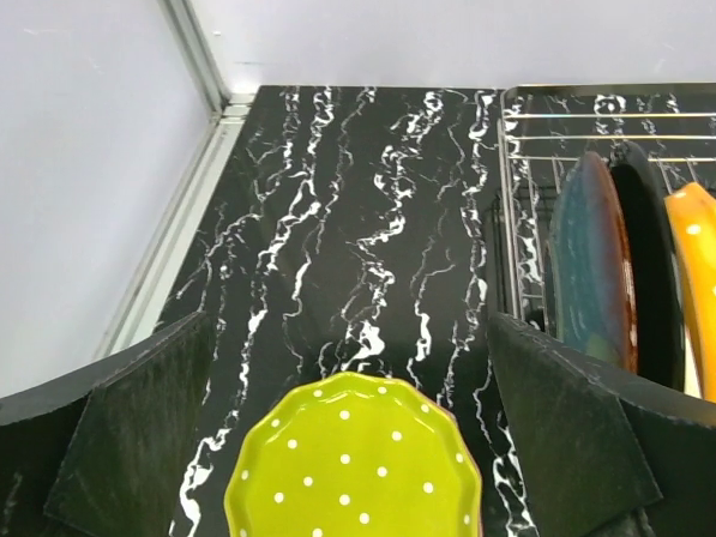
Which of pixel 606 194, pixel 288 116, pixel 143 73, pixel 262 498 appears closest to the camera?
pixel 606 194

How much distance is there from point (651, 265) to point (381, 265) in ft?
1.006

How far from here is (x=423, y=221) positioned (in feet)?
1.803

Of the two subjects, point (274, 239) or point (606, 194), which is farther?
point (274, 239)

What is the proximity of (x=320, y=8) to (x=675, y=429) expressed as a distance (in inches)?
26.29

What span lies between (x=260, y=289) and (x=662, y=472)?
18.85 inches

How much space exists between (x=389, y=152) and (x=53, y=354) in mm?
456

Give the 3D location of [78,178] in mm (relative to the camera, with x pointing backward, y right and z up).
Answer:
(-502, -302, 98)

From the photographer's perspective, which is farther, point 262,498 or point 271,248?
point 271,248

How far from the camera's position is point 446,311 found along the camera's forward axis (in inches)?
18.98

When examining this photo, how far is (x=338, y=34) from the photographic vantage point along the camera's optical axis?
25.21 inches

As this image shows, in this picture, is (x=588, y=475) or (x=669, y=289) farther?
(x=669, y=289)

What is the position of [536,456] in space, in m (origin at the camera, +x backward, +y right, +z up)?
(-0.111, 0.043, -0.045)

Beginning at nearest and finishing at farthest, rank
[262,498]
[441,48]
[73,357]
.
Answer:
[262,498], [73,357], [441,48]

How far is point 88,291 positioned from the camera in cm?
53.2

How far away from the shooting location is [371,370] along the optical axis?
455 mm

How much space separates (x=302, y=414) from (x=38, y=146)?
0.361 metres

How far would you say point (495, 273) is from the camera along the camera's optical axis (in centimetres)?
50.0

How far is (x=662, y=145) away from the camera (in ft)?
1.891

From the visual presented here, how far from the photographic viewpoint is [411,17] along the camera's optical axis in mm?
604

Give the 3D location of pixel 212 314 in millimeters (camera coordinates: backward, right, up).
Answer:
(-509, -158, -50)

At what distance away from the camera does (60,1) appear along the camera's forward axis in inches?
18.00

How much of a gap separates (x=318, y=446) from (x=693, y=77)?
0.663 m
